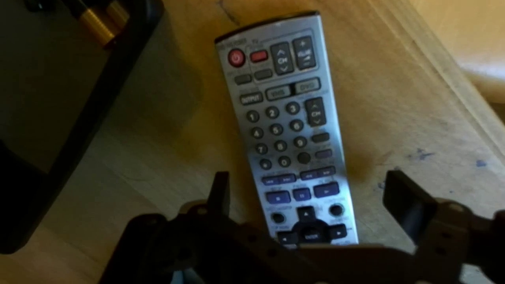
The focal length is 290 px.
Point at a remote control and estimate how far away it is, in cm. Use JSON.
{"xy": [272, 51], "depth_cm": 12.9}
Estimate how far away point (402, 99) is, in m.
0.15
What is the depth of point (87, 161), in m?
0.19
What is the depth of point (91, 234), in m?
0.22
